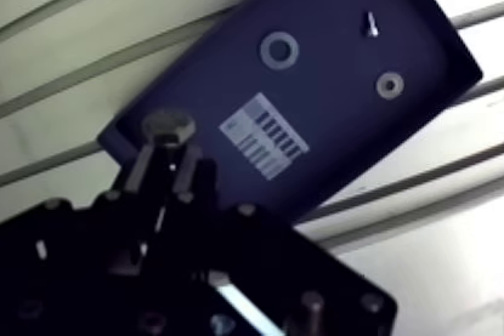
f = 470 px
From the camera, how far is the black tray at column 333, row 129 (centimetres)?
29.7

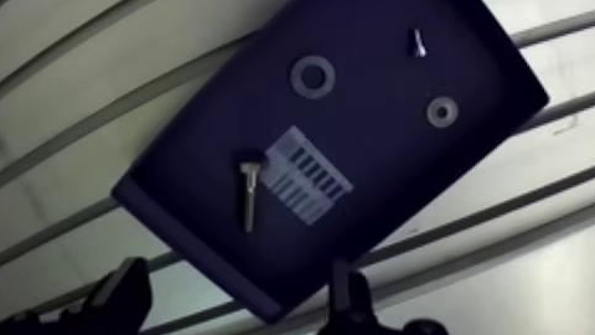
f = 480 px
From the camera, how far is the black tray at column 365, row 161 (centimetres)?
26.5

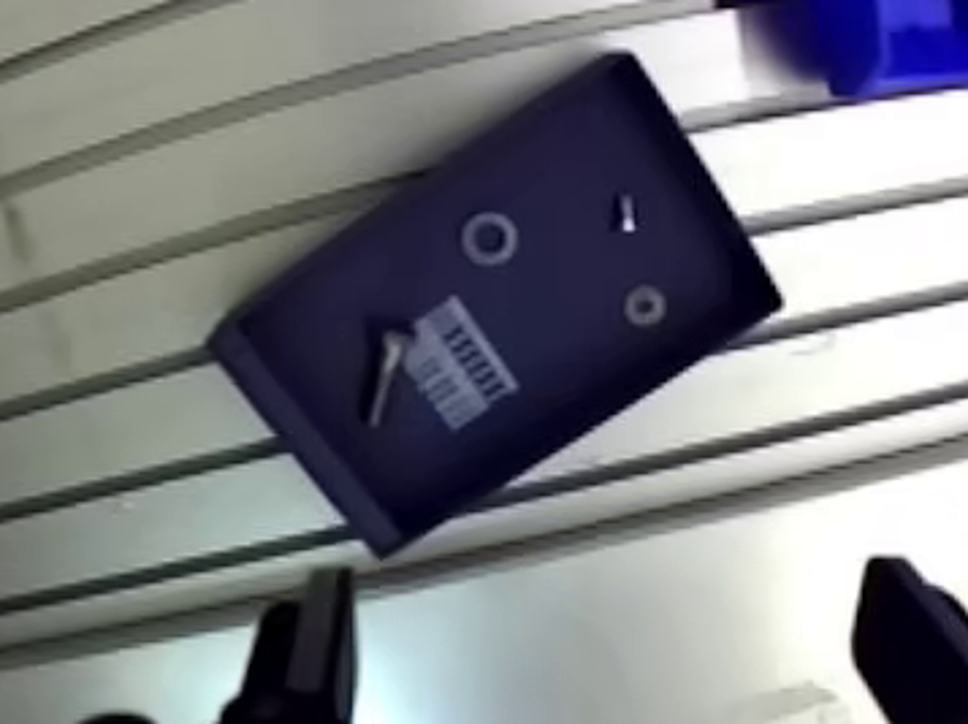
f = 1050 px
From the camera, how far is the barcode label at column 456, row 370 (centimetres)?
45.1

